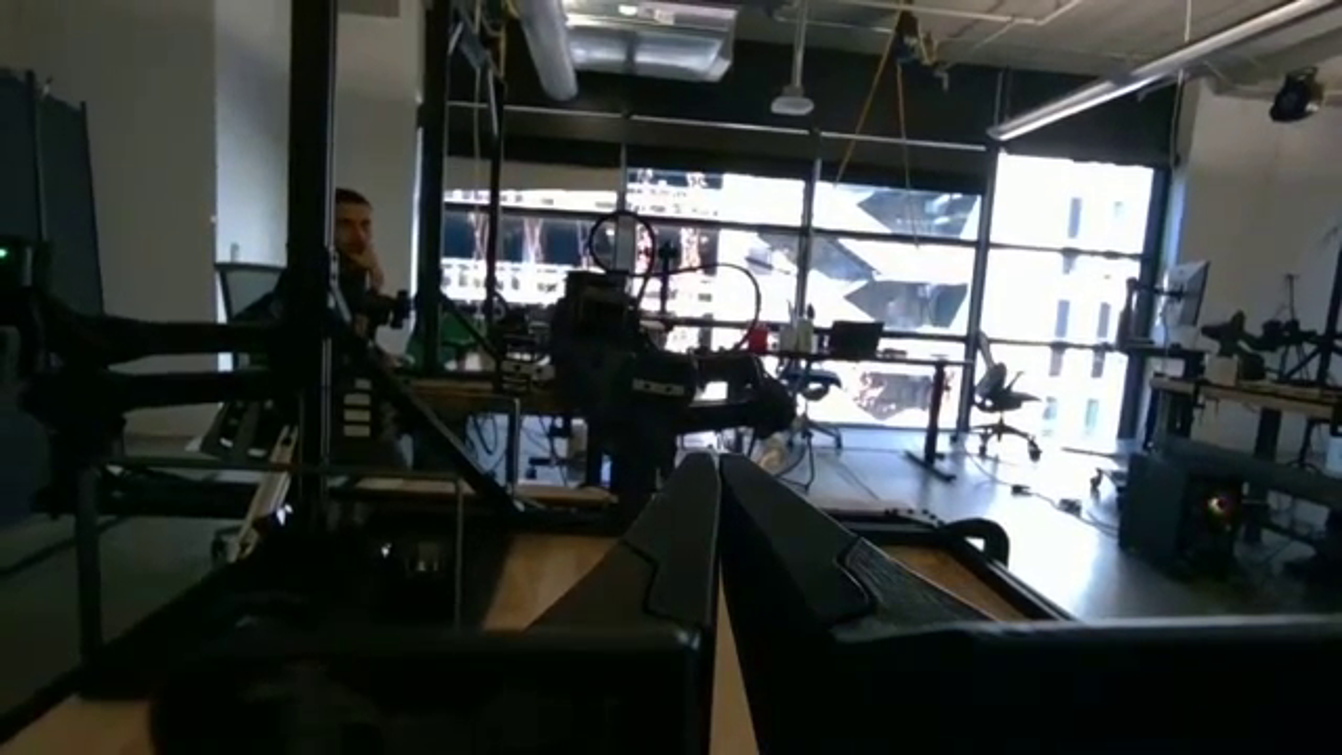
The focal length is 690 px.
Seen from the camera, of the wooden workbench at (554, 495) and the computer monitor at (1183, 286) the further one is the computer monitor.
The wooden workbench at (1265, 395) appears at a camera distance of 2911 millimeters.
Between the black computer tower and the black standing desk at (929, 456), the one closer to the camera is the black computer tower.
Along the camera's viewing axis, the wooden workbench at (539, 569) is 667 millimeters out.
